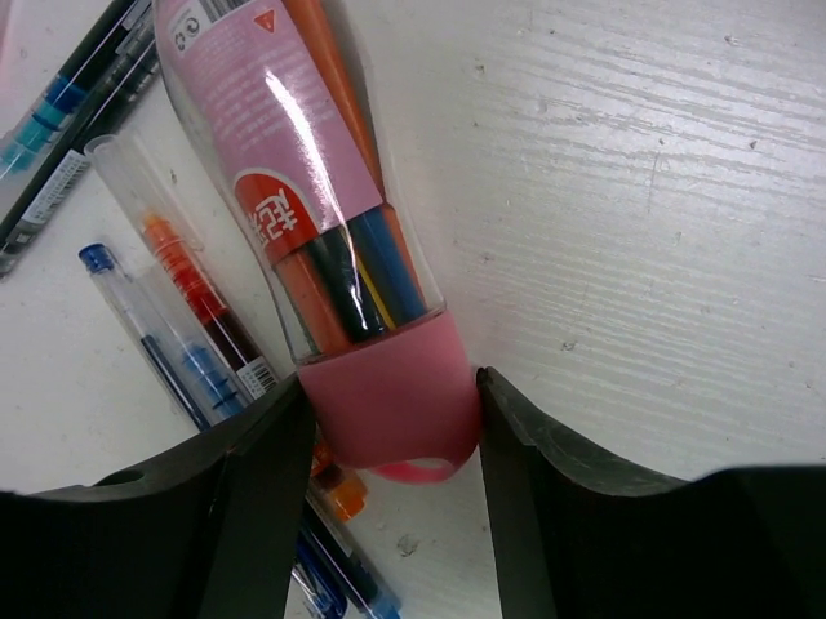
Input: Planning a pinch grasp on the pink cap seen at <394, 400>: how wide is it? Answer in millimeters. Just the number.
Output: 38
